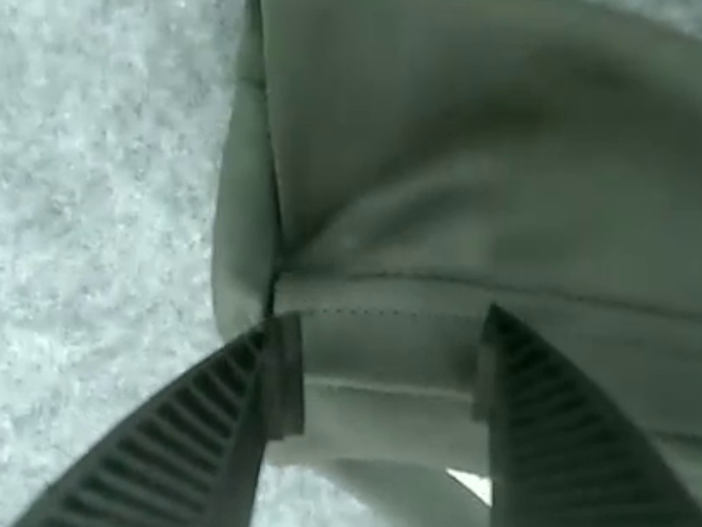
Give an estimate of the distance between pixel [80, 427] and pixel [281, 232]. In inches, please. I get 2.5 inches.
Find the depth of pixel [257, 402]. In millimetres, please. About 116 millimetres from the camera.
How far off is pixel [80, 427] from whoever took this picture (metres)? 0.160 metres.
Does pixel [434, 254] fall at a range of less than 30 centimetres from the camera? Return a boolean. true
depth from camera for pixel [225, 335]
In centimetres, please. Roughly 14.9 centimetres from the viewpoint.
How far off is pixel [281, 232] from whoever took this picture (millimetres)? About 136 millimetres.
